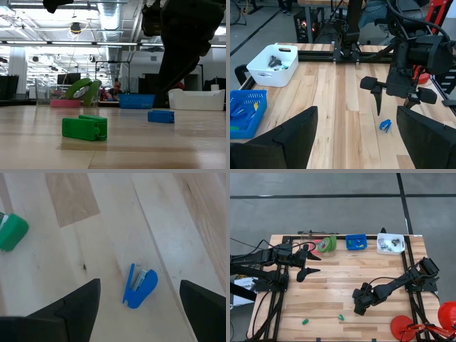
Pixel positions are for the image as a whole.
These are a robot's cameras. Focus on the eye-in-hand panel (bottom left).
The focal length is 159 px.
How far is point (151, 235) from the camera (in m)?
0.161
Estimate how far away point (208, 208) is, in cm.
16.1
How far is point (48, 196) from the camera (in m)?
0.173
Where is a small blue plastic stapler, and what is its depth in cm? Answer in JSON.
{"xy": [138, 286], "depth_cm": 14.2}
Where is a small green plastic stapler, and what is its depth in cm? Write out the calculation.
Pixel: (7, 230)
Edges: (3, 250), (12, 213)
Size in pixels = √((12 − 3)² + (250 − 213)²) = 38 px
Physical size ≈ 3.9 cm
Depth = focal length × physical size / size in pixels = 159 × 3.9 / 38 = 16.3 cm
